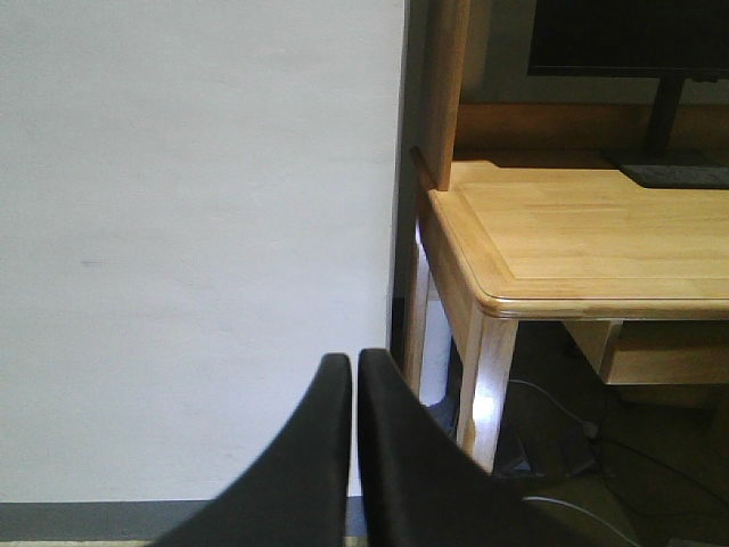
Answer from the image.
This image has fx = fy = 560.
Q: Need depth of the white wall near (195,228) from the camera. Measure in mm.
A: Around 821mm.
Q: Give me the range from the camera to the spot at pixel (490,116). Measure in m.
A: Maybe 0.981m.
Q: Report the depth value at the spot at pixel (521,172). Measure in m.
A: It's about 0.894m away.
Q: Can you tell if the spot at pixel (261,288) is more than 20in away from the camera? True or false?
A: True
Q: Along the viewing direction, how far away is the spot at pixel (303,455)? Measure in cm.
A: I'd estimate 7.9cm.
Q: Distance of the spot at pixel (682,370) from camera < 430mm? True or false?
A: False
